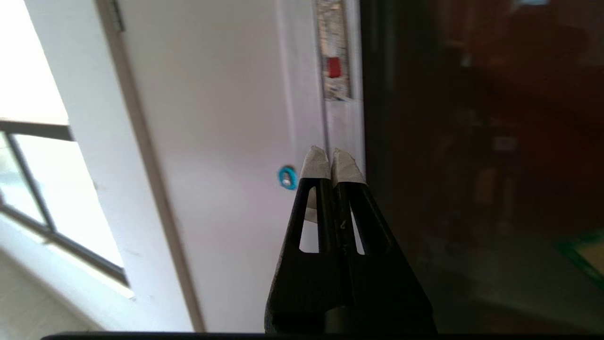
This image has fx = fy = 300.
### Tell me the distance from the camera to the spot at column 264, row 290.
Depth: 30.7 inches.

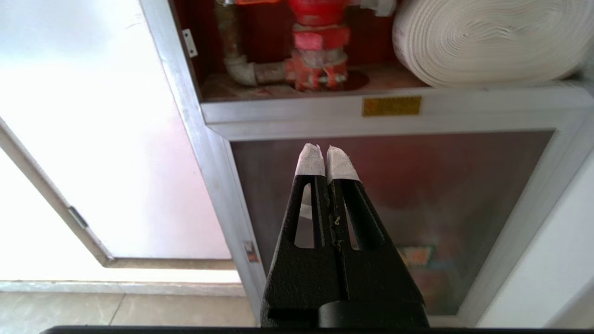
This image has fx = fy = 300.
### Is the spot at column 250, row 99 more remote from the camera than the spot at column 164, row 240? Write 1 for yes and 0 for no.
0

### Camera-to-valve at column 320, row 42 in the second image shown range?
It's about 18.3 inches away.

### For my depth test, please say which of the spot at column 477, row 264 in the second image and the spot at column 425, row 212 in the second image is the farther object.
I think the spot at column 477, row 264 in the second image.

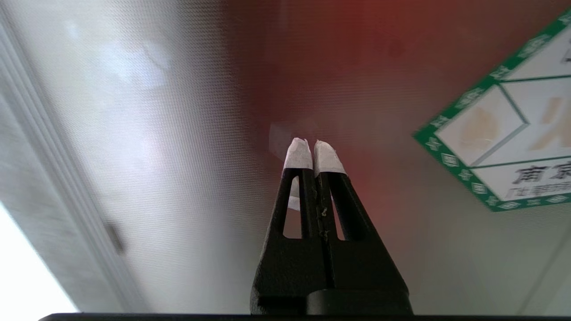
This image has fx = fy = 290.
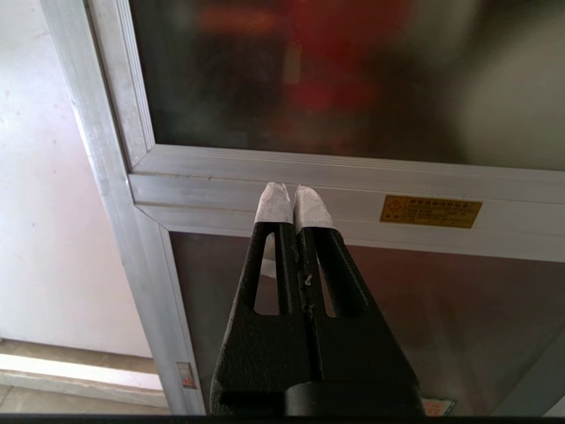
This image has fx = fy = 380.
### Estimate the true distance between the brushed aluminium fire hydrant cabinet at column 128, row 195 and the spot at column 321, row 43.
That's roughly 9.9 inches.

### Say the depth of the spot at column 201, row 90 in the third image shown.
9.9 inches or so.

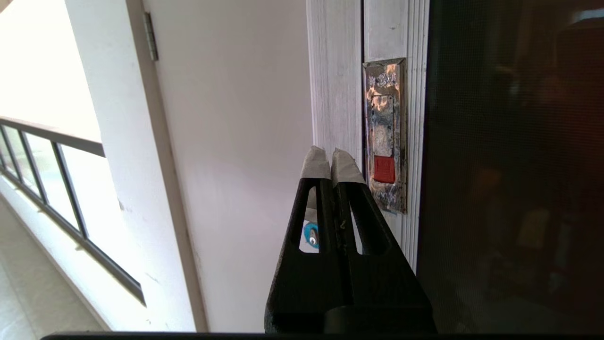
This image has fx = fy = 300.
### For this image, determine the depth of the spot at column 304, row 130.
Approximately 18.4 inches.

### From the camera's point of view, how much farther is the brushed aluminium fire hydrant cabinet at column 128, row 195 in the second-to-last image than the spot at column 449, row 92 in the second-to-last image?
Estimated 3.0 inches.

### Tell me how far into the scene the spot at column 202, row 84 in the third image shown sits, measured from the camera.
It's 9.9 inches away.

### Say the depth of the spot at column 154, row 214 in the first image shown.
Close to 35.1 inches.

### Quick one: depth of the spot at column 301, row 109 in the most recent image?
The spot at column 301, row 109 in the most recent image sits about 17.9 inches away.

